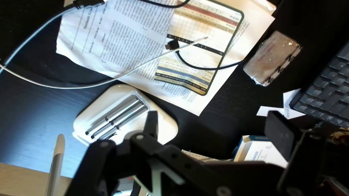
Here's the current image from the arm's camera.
### Please report the distance between the lens and the spot at pixel (232, 12). Roughly is fine. Use a full sentence.
The photo places the spot at pixel (232, 12) at a depth of 30 centimetres.

### Please report the distance between the lens and the small packet at pixel (272, 58). Roughly is fine. Use a full sentence.
The photo places the small packet at pixel (272, 58) at a depth of 30 centimetres.

### Please report the distance between the lens and the spot at pixel (281, 163). Roughly is fine. Use a full sentence.
The photo places the spot at pixel (281, 163) at a depth of 50 centimetres.

### Please report the distance between the lens and the spot at pixel (208, 51). Roughly is fine. Use a full sentence.
The photo places the spot at pixel (208, 51) at a depth of 33 centimetres.

### Please report the distance between the lens and the spot at pixel (290, 108). Roughly is fine. Use a full sentence.
The photo places the spot at pixel (290, 108) at a depth of 42 centimetres.

### Please report the distance between the lens and the spot at pixel (89, 149). Roughly is fine. Use a full sentence.
The photo places the spot at pixel (89, 149) at a depth of 10 centimetres.

### How far is the spot at pixel (338, 182) from me, looking through this camera? Roughly is fine. Use a full sentence.
The spot at pixel (338, 182) lies at roughly 11 centimetres from the camera.

### Report the depth value at the spot at pixel (53, 38). Roughly is fine. Use a full sentence.
The photo places the spot at pixel (53, 38) at a depth of 31 centimetres.

